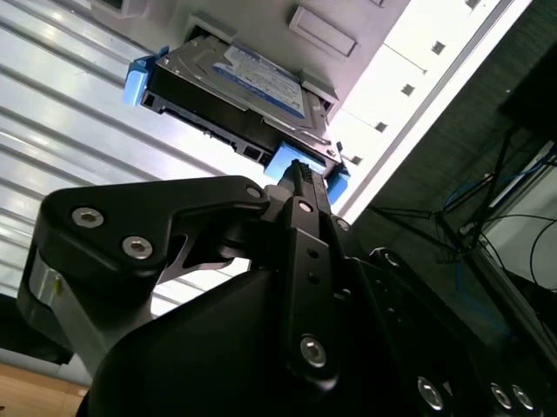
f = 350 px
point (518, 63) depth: 1034 millimeters
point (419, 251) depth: 1413 millimeters
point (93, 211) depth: 76 millimeters
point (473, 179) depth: 1244 millimeters
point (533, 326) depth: 930 millimeters
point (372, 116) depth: 320 millimeters
